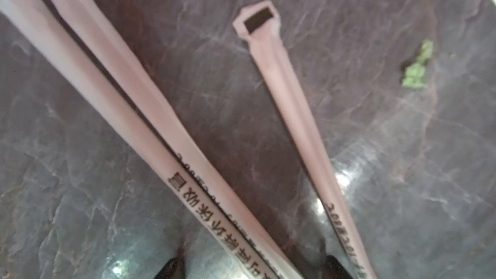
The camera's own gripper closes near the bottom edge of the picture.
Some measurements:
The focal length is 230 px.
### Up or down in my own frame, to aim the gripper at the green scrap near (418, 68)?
Move the gripper up.

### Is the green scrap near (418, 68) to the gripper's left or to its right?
Hmm, right.

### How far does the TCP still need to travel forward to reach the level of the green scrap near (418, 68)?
About 2.4 cm, forward only.

